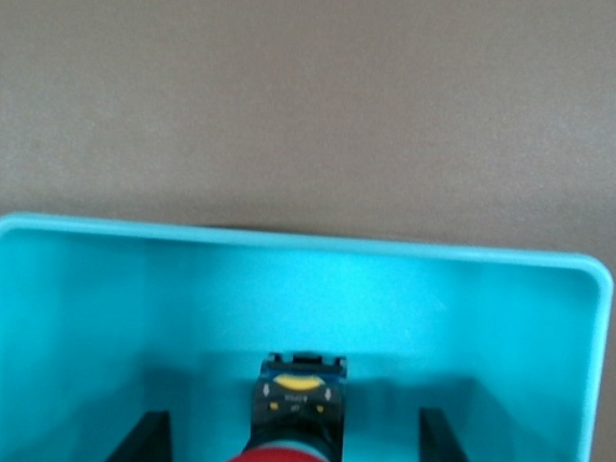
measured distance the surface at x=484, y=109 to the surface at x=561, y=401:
102 mm
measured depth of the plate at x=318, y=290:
not visible
